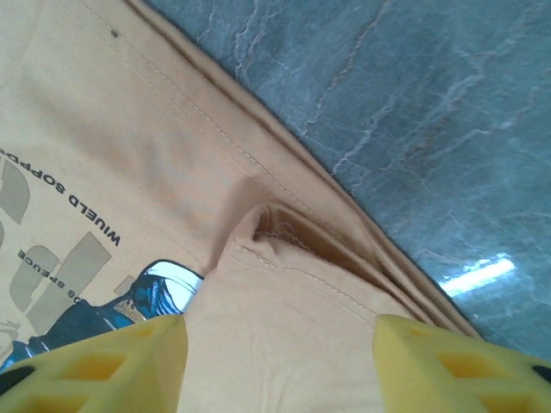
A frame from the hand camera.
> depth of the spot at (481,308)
5 inches
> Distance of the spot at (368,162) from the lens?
4 inches
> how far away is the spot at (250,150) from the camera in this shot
5 inches
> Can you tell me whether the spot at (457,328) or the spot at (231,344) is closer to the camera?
The spot at (457,328)
